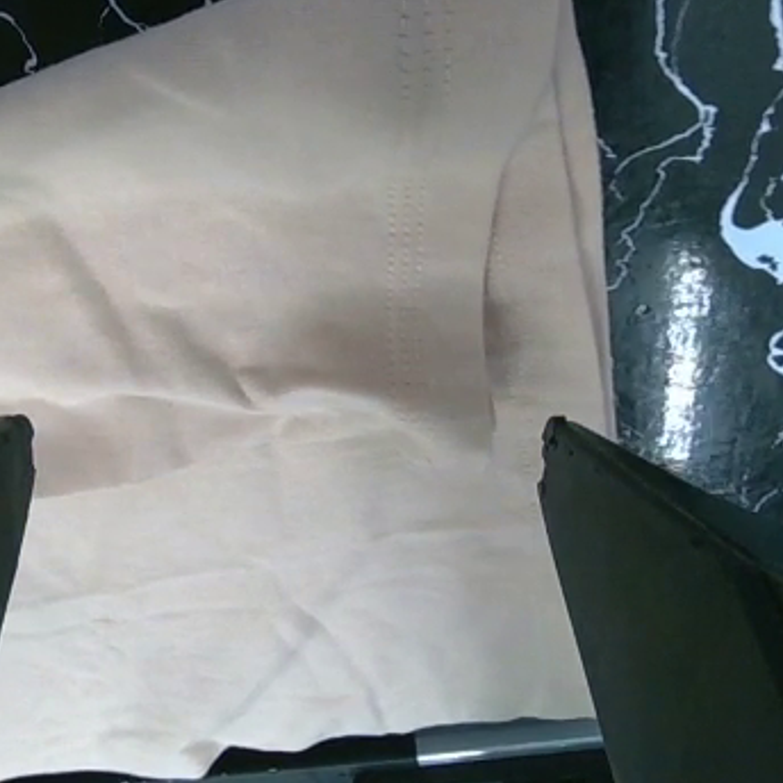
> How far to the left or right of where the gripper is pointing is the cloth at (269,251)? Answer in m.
0.003 m left
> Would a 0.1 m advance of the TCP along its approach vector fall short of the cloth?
no
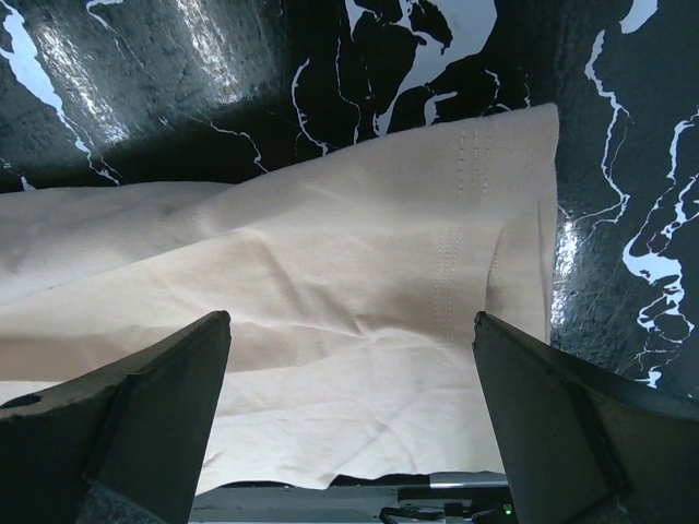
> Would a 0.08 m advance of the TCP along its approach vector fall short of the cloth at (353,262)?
no
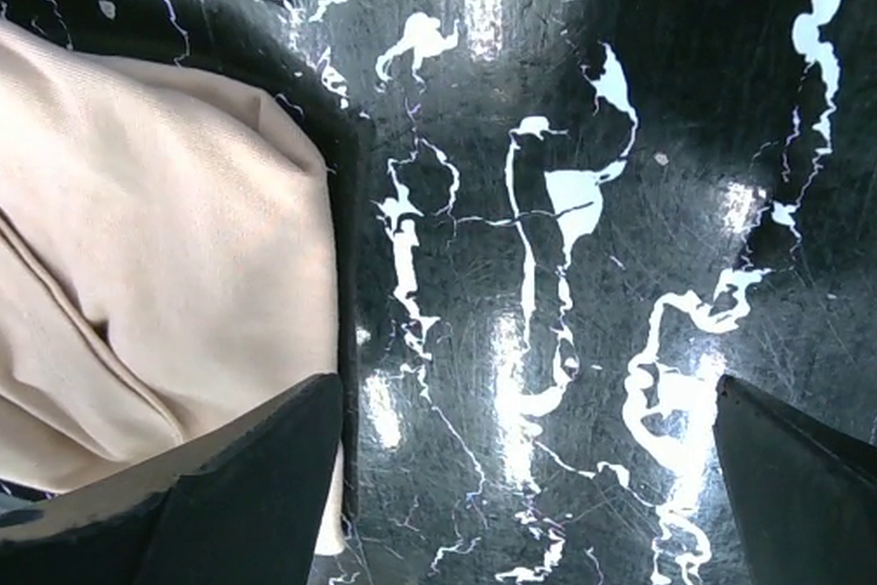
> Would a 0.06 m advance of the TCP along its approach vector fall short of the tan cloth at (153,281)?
no
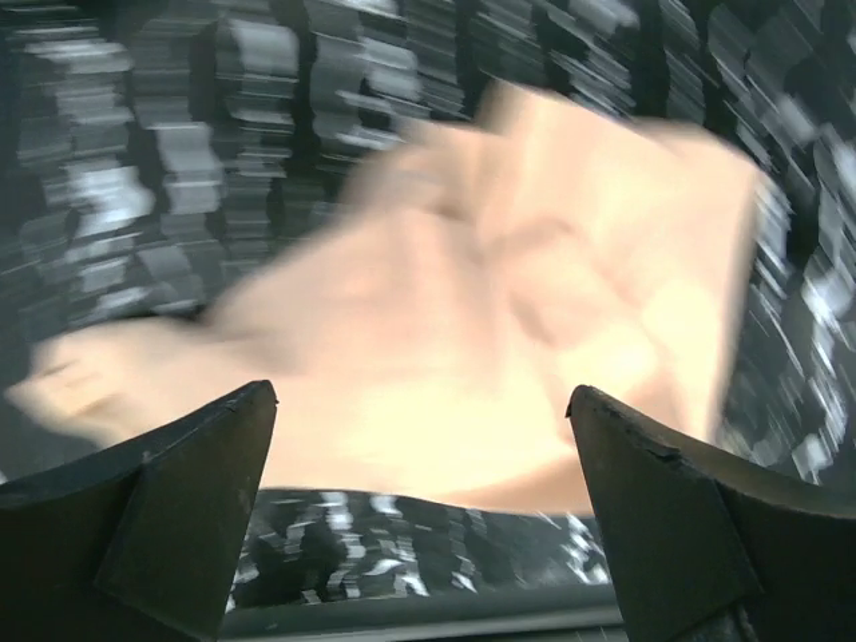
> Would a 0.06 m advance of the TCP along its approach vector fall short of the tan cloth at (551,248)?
yes
